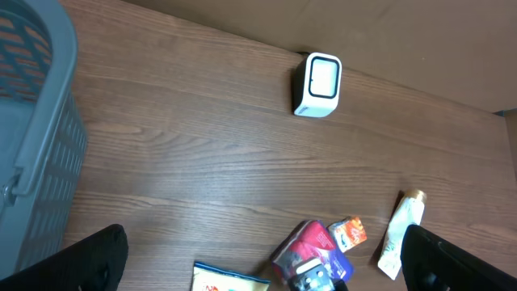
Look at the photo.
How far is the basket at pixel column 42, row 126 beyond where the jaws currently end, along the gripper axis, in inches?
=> 4.6
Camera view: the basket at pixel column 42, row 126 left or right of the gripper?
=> left
